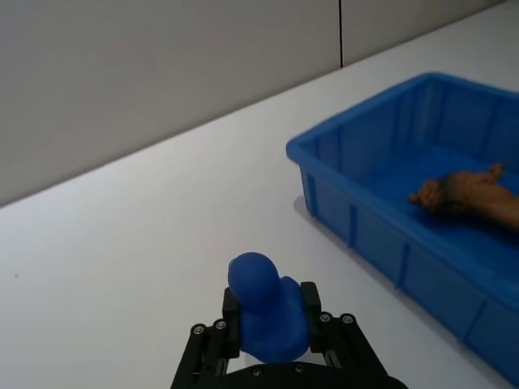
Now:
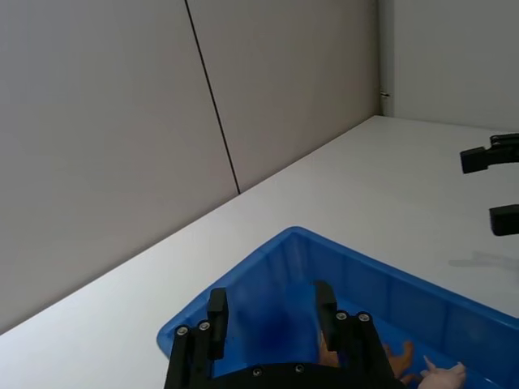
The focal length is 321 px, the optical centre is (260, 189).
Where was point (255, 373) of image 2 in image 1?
on the gripper
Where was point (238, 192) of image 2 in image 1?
[341, 65]
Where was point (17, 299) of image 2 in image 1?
[129, 130]
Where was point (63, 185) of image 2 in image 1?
[176, 16]
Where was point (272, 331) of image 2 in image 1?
[389, 180]
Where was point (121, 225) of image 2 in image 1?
[223, 76]
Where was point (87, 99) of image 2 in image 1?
out of view
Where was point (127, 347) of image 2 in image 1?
[233, 179]
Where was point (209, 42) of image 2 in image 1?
out of view
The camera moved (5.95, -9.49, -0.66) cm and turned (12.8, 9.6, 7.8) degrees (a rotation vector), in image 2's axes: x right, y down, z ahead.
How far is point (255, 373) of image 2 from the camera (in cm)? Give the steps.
Match in image 1: it moves with the camera, so can't triangulate
Depth by eye ≈ 12.5 cm
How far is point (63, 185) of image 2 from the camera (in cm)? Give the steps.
Match in image 1: (176, 16)
Lens distortion: small
Without the rotation = (176, 16) rotated by (-12.8, -9.6, -7.8) degrees = (108, 108)
Disparity in y = 108 - 185 = -77 px
Pixels from centre = 108 - 189 = -81 px
Depth = (focal length * move down - pixels from centre * move ahead) / disparity = (321 * (-9.49) - (-81) * (-0.66)) / (-77) = (-3046.29 - 53.46) / (-77) = -3099.75 / (-77) = 40.3 cm
